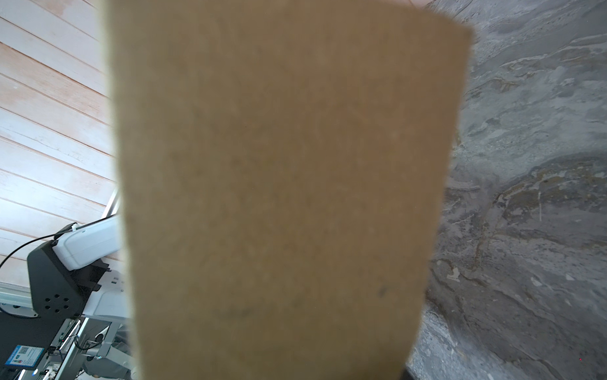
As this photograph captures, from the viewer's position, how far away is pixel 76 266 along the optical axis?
0.34 m

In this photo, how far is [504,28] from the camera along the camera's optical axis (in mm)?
310

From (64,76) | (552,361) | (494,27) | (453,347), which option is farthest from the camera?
(64,76)

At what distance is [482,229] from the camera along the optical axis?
245 mm

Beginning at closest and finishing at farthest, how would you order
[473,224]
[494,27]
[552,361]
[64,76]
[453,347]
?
[552,361] < [453,347] < [473,224] < [494,27] < [64,76]

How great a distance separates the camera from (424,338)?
0.25 m

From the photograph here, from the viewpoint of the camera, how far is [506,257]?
22.1 centimetres

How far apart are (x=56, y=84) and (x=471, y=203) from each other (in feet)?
3.00

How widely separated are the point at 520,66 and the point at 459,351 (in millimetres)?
302

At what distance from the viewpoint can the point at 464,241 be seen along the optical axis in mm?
253

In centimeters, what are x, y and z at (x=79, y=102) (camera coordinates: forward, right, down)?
(55.4, -60.7, -22.3)

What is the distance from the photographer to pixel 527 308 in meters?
0.20

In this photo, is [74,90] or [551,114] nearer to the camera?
[551,114]

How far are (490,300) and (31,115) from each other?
38.16 inches

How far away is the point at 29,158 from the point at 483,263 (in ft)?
3.18

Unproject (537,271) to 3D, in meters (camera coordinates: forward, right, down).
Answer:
(0.203, 0.196, 0.064)

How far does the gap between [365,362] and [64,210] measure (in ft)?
2.90

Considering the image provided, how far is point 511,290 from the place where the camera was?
21.1 cm

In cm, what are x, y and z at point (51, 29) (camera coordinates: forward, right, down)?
(50.5, -63.2, -37.7)

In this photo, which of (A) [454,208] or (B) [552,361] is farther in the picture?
(A) [454,208]

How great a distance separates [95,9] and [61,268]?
1.995 ft

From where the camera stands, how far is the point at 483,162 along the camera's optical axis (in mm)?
267

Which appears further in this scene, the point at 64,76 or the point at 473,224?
the point at 64,76
